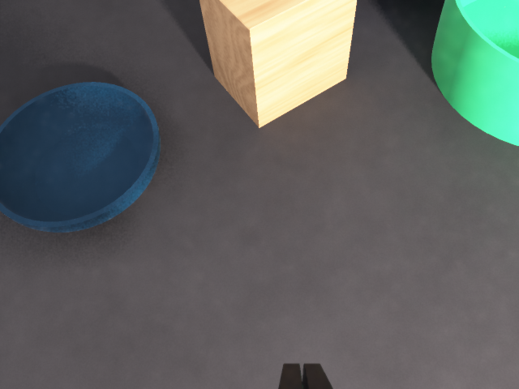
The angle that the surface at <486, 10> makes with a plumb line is 90°.
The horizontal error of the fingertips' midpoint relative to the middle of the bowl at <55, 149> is 0.179 m.
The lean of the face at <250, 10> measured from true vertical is 90°.
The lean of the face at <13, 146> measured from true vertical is 28°.
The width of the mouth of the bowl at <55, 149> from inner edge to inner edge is 0.091 m.
